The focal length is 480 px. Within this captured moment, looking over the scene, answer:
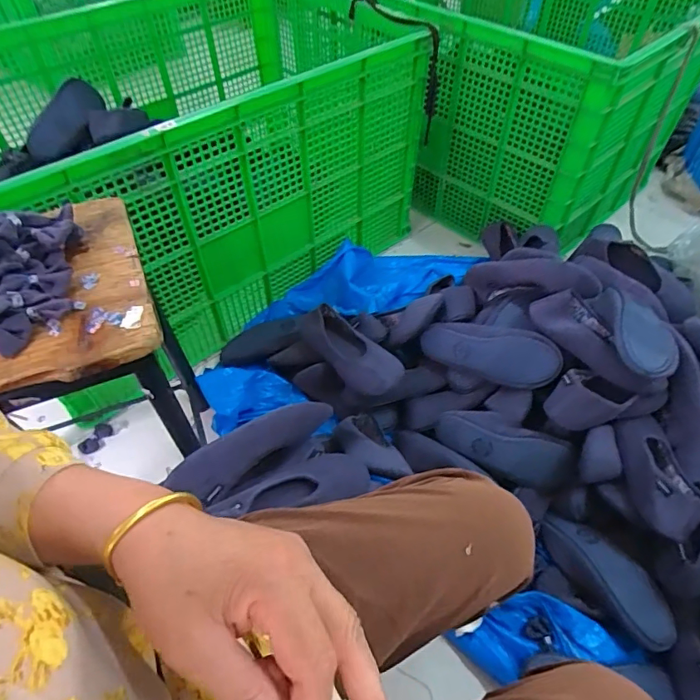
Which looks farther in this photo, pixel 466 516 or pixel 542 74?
pixel 542 74

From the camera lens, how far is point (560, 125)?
106.0 cm

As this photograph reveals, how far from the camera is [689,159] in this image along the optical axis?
5.400 feet

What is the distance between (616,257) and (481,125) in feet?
1.536

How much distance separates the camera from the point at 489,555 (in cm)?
41.2

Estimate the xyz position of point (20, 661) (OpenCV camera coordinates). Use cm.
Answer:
(-12.7, 12.0, 18.6)

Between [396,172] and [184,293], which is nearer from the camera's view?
[184,293]

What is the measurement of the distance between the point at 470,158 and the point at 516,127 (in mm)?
161

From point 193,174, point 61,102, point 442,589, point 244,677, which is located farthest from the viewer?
point 61,102

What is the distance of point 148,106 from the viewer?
51.90 inches

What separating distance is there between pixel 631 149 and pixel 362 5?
2.562 feet

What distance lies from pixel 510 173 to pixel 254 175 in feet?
2.158

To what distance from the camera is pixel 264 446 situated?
26.58 inches

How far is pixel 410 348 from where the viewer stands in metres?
1.121

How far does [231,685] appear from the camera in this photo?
0.207m

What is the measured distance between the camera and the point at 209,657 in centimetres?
20.8

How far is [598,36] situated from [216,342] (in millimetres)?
1589

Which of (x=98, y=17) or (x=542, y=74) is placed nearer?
(x=542, y=74)

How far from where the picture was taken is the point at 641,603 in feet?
2.462

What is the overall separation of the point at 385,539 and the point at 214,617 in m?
0.218

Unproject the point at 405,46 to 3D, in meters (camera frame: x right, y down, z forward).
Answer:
(0.115, -0.630, 1.002)

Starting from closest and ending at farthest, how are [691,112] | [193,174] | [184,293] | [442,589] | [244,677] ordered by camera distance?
1. [244,677]
2. [442,589]
3. [193,174]
4. [184,293]
5. [691,112]

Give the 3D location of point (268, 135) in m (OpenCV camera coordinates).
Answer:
(-0.156, -0.407, 0.917)
